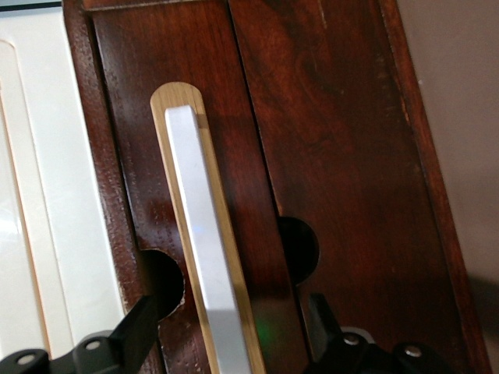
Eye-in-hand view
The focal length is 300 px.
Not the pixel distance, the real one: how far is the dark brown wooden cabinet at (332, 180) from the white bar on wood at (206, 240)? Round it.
9 centimetres
